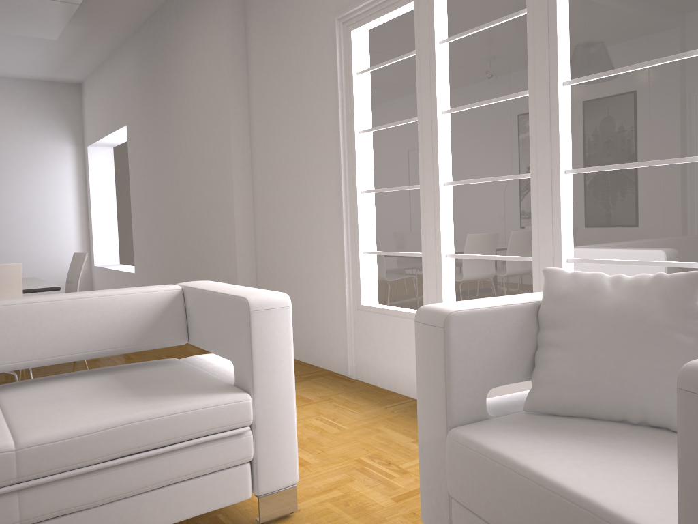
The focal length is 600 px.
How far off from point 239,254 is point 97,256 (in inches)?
218

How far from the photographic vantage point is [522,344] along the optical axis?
189 centimetres

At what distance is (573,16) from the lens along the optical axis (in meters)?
2.73

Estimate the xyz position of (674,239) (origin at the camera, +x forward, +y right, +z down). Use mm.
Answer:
(2423, 1305, -38)

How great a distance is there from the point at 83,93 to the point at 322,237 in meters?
7.12

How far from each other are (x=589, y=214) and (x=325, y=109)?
222cm

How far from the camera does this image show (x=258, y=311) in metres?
2.18

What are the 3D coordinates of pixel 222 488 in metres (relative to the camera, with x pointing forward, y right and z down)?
(2.11, -0.44, 0.83)

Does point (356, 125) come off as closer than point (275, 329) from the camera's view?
No

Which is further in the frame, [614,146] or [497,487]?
[614,146]

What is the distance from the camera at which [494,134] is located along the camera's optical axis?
124 inches

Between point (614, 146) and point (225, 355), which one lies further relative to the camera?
point (614, 146)

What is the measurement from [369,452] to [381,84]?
7.43ft

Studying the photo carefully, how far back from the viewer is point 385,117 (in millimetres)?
3871

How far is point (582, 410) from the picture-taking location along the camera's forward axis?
1779 mm

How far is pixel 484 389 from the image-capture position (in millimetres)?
1832

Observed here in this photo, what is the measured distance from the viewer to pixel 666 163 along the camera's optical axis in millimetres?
2423

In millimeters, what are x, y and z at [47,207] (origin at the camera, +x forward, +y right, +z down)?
(9650, -4816, -663)

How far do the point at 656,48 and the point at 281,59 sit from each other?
10.0 feet

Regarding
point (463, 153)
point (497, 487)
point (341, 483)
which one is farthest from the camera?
point (463, 153)

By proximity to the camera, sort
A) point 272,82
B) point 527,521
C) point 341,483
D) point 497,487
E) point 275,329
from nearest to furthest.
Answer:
point 527,521, point 497,487, point 275,329, point 341,483, point 272,82

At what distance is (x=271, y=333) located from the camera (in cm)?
221

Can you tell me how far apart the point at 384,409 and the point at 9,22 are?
577 cm
